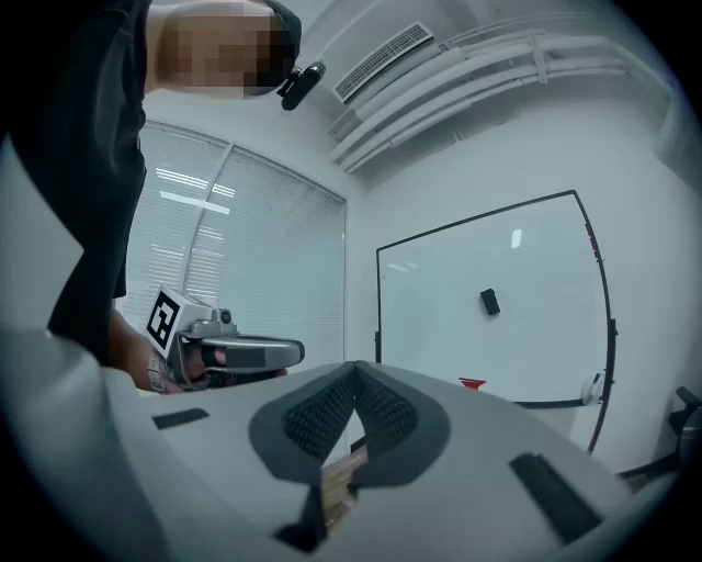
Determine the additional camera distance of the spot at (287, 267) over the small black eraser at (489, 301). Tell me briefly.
Approximately 51 cm.

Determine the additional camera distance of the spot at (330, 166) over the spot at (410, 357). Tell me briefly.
Approximately 65 cm.

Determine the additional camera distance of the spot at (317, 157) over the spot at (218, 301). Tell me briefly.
Approximately 65 cm.

